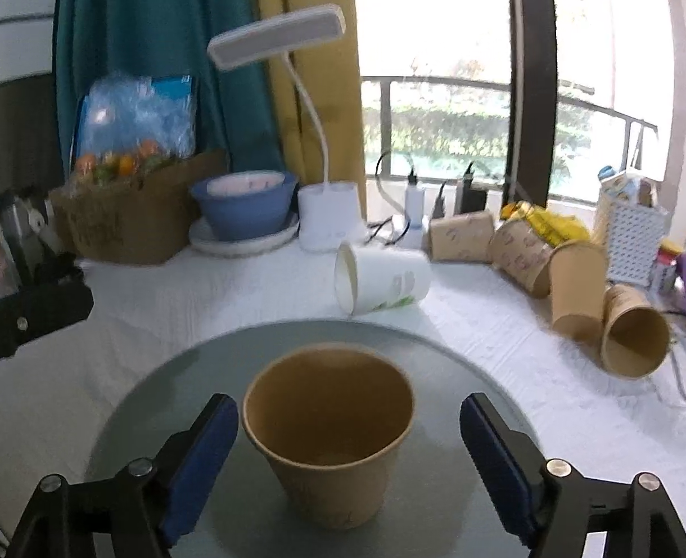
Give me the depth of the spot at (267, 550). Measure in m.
0.139 metres.
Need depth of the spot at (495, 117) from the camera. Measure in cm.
164.3 centimetres.
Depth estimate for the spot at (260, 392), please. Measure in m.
0.146 metres.
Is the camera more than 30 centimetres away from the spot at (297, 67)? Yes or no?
Yes.
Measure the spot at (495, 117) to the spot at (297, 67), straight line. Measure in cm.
162.0 centimetres.
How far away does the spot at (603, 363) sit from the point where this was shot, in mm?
251 millimetres.
